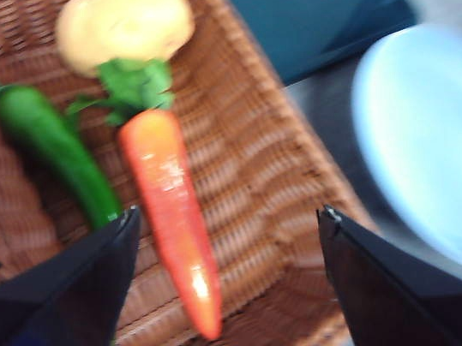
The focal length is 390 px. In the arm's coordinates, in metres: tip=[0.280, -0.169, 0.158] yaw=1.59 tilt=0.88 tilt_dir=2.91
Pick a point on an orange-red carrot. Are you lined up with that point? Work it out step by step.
Orange-red carrot: at (151, 138)
Going straight down, the gripper lands at: (171, 279)
Error right in the image ≈ -0.025 m
Error up in the image ≈ 0.076 m
Image right, in the arm's axes = (cos(yaw), sin(yaw)) = (cos(1.59), sin(1.59)) = (-0.019, 1.000)
Image up, in the arm's axes = (-sin(yaw), cos(yaw)) = (-1.000, -0.019)
Move = error right * image right + error up * image up = -0.025 * (-0.019, 1.000) + 0.076 * (-1.000, -0.019) = (-0.076, -0.026) m
New position = tip + move = (0.280, -0.169) + (-0.076, -0.026) = (0.204, -0.195) m
Length of the move = sqrt((-0.076)^2 + (-0.026)^2) = 0.080 m
Lined up (within 0.02 m)? 0.080 >= 0.02, so no
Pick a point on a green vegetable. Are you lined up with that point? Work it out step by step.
Green vegetable: at (29, 119)
Going straight down, the gripper lands at: (171, 279)
Error right in the image ≈ -0.095 m
Error up in the image ≈ 0.084 m
Image right, in the arm's axes = (cos(yaw), sin(yaw)) = (cos(1.59), sin(1.59)) = (-0.019, 1.000)
Image up, in the arm's axes = (-sin(yaw), cos(yaw)) = (-1.000, -0.019)
Move = error right * image right + error up * image up = -0.095 * (-0.019, 1.000) + 0.084 * (-1.000, -0.019) = (-0.082, -0.097) m
New position = tip + move = (0.280, -0.169) + (-0.082, -0.097) = (0.198, -0.266) m
Length of the move = sqrt((-0.082)^2 + (-0.097)^2) = 0.127 m
Lined up (within 0.02 m)? 0.127 >= 0.02, so no
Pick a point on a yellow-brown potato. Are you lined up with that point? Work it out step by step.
Yellow-brown potato: at (134, 15)
Going straight down, the gripper lands at: (171, 279)
Error right in the image ≈ -0.044 m
Error up in the image ≈ 0.152 m
Image right, in the arm's axes = (cos(yaw), sin(yaw)) = (cos(1.59), sin(1.59)) = (-0.019, 1.000)
Image up, in the arm's axes = (-sin(yaw), cos(yaw)) = (-1.000, -0.019)
Move = error right * image right + error up * image up = -0.044 * (-0.019, 1.000) + 0.152 * (-1.000, -0.019) = (-0.151, -0.047) m
New position = tip + move = (0.280, -0.169) + (-0.151, -0.047) = (0.129, -0.216) m
Length of the move = sqrt((-0.151)^2 + (-0.047)^2) = 0.158 m
Lined up (within 0.02 m)? 0.158 >= 0.02, so no
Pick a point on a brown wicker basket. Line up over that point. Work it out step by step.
Brown wicker basket: at (263, 172)
Going straight down, the gripper lands at: (171, 279)
Error right in the image ≈ 0.057 m
Error up in the image ≈ 0.071 m
Image right, in the arm's axes = (cos(yaw), sin(yaw)) = (cos(1.59), sin(1.59)) = (-0.019, 1.000)
Image up, in the arm's axes = (-sin(yaw), cos(yaw)) = (-1.000, -0.019)
Move = error right * image right + error up * image up = 0.057 * (-0.019, 1.000) + 0.071 * (-1.000, -0.019) = (-0.072, 0.056) m
New position = tip + move = (0.280, -0.169) + (-0.072, 0.056) = (0.208, -0.113) m
Length of the move = sqrt((-0.072)^2 + 0.056^2) = 0.091 m
Lined up to begin with (within 0.02 m)? 0.091 >= 0.02, so no
